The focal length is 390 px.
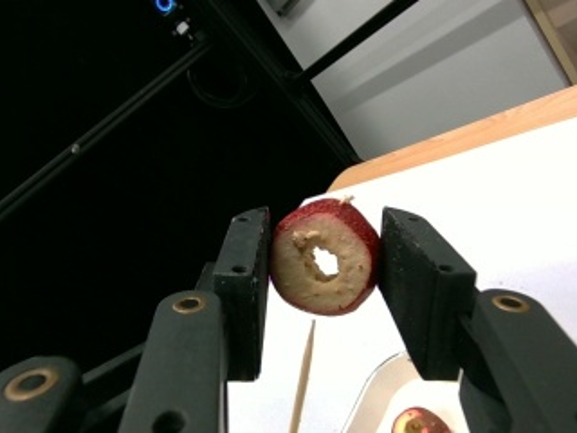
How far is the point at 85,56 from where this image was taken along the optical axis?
3.763 ft

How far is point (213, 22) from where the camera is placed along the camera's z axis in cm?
129.9

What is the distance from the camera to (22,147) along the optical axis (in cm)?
102.5

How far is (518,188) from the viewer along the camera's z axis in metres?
0.306

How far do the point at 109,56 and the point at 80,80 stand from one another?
0.121m

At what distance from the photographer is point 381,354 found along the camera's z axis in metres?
0.279

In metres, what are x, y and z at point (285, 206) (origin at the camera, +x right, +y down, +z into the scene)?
(-0.009, -0.036, 1.452)

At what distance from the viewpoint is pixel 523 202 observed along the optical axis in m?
0.289

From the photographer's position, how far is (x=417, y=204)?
0.396m

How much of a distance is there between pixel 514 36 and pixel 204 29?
1.033m

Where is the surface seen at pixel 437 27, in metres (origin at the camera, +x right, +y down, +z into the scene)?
(0.529, -0.670, 1.380)

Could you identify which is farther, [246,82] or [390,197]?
[246,82]

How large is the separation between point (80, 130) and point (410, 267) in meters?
1.222

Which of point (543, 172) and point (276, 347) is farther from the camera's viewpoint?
point (276, 347)

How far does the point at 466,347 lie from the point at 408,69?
1644mm

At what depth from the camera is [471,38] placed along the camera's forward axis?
1.341m

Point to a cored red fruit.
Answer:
(325,258)

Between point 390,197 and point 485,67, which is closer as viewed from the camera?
point 390,197
